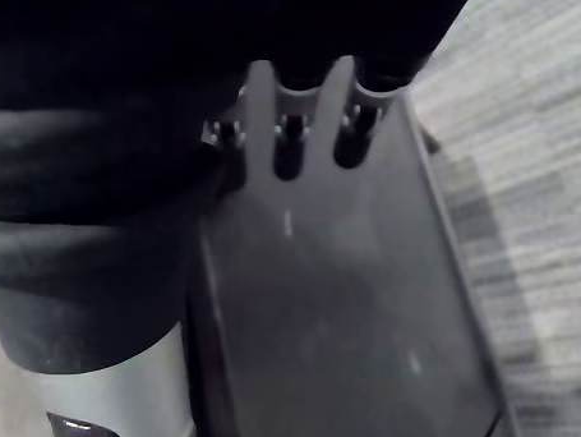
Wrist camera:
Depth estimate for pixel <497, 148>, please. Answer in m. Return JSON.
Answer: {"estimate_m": 0.60}
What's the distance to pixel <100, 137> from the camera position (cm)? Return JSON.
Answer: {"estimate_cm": 5}
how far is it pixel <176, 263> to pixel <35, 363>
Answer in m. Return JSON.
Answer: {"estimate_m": 0.03}
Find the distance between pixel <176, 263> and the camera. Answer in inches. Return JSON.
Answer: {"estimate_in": 3}
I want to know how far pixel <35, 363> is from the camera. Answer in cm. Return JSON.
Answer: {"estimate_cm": 7}
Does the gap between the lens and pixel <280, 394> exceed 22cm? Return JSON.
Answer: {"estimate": false}
